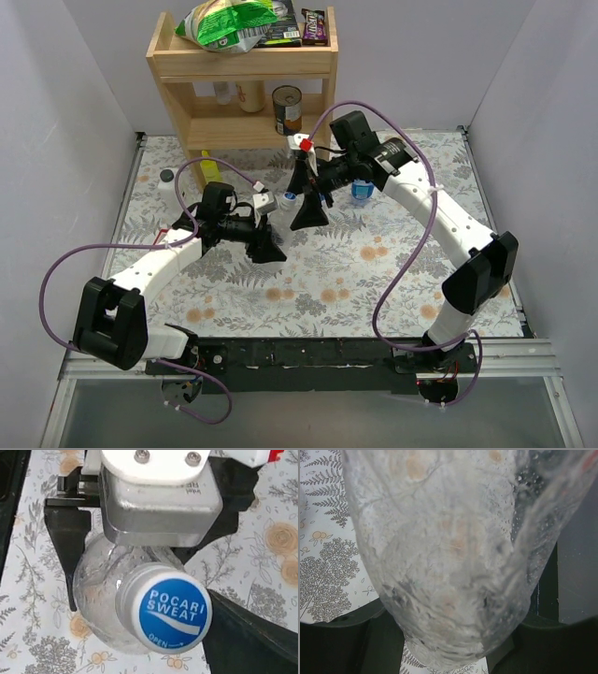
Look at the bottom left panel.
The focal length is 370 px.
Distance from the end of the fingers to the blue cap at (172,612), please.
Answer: about 3.7cm
